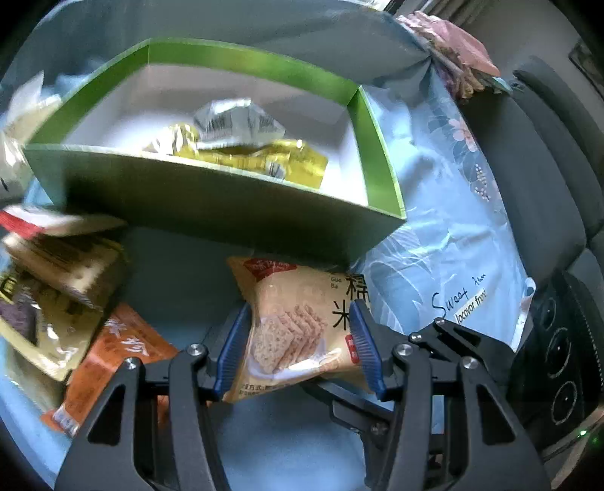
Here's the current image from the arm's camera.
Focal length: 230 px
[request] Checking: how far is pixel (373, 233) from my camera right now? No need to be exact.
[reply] 5 inches
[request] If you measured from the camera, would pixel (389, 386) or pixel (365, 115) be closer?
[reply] Pixel (389, 386)
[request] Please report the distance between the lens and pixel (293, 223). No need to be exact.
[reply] 5 inches
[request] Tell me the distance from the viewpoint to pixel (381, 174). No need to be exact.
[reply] 6 inches
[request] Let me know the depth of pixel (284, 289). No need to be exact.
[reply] 5 inches
